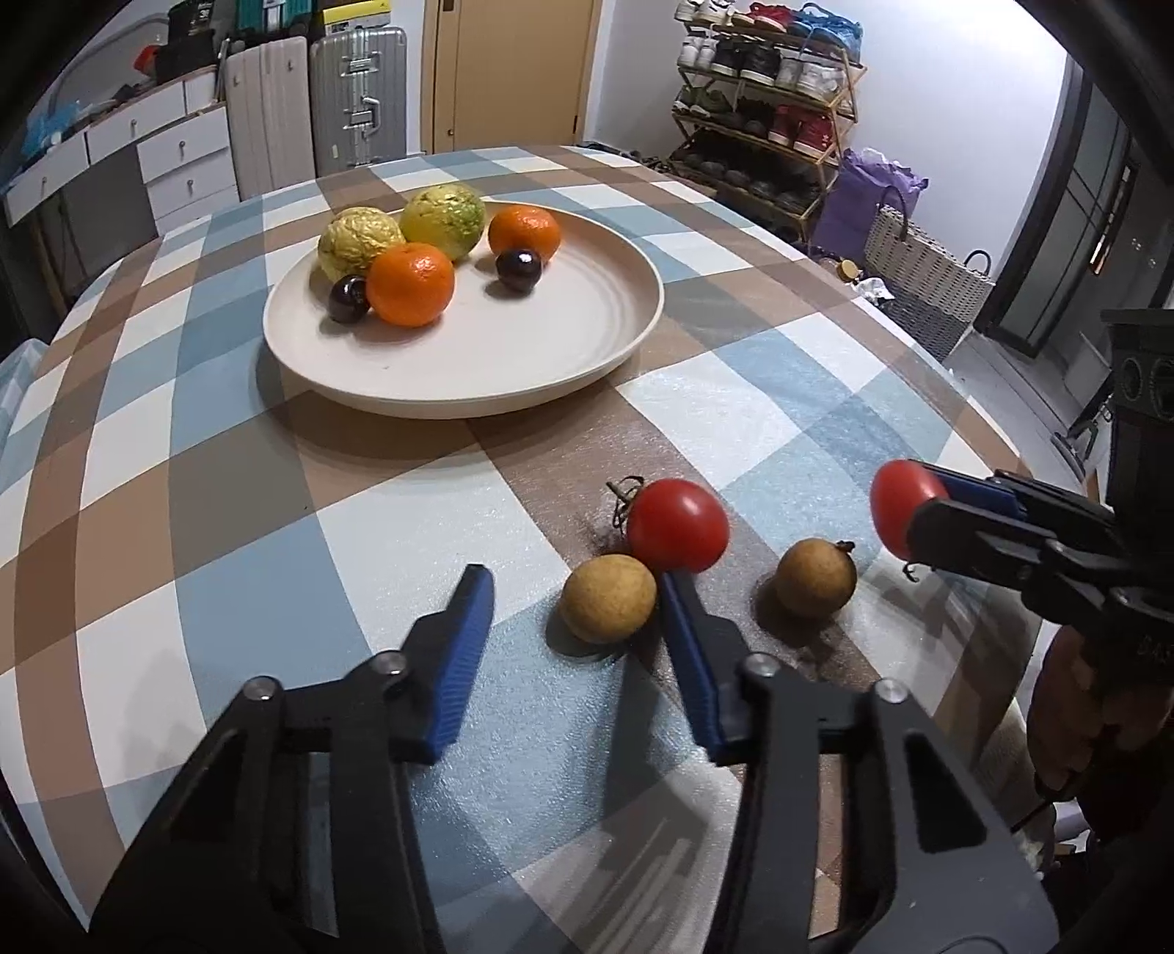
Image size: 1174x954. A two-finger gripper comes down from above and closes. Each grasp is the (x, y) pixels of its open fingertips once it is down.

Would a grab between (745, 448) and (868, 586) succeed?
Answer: No

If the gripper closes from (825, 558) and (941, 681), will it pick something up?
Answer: No

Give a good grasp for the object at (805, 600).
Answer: [[759, 536], [839, 648]]

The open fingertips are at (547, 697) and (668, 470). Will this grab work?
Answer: Yes

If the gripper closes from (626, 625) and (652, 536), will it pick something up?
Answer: No

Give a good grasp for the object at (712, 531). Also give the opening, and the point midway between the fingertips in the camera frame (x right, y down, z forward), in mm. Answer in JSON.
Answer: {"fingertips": [[565, 707], [679, 475]], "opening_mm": 90, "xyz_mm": [17, 35, 132]}

